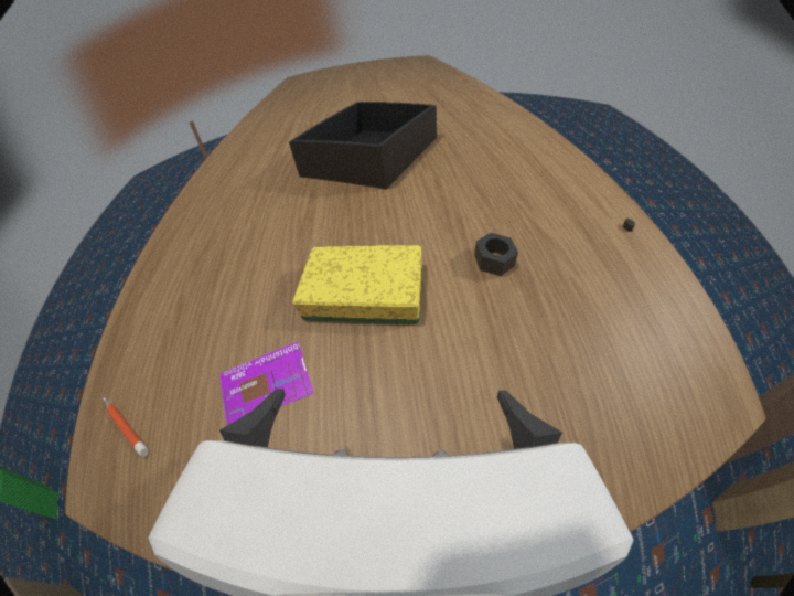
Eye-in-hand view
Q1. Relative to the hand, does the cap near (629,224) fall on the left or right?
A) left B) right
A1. B) right

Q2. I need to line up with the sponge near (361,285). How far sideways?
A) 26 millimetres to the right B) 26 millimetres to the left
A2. B) 26 millimetres to the left

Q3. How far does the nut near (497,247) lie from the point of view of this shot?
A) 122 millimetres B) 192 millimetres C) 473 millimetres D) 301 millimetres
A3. D) 301 millimetres

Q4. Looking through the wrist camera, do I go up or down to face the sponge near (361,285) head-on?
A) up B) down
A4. A) up

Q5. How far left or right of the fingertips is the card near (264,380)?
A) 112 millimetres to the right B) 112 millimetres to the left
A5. B) 112 millimetres to the left

